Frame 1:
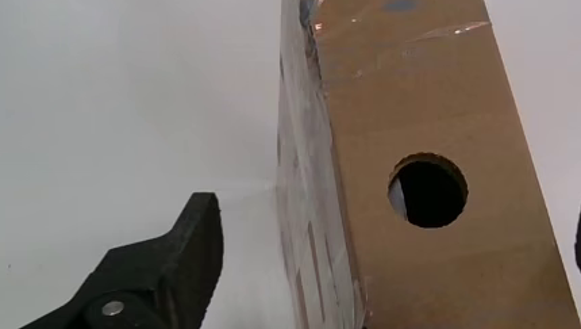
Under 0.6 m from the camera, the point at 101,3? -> yes
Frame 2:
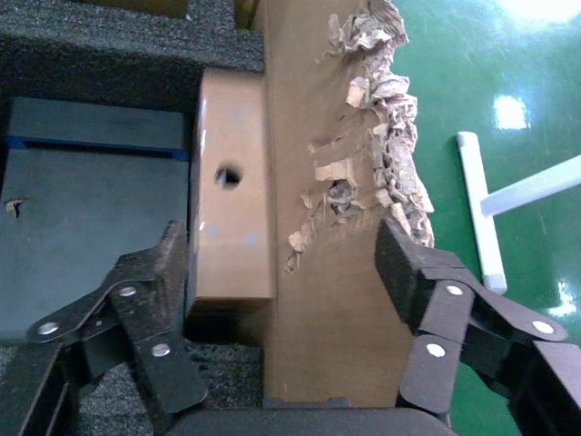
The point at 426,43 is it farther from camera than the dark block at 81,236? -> yes
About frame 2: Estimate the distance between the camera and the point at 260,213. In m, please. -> 0.317 m
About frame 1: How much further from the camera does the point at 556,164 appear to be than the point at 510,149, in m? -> 0.232 m
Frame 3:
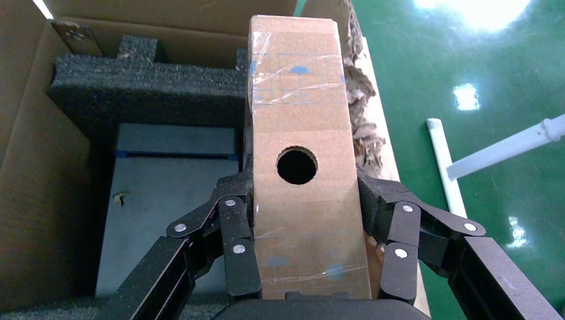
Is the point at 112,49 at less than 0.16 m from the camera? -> no
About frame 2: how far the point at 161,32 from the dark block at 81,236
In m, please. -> 0.196 m
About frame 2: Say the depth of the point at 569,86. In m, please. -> 1.631 m
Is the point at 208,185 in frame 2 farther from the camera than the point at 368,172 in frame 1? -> yes
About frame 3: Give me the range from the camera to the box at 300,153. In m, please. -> 0.145 m
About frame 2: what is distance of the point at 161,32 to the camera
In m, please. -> 0.321 m
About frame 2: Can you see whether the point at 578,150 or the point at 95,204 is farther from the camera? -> the point at 578,150
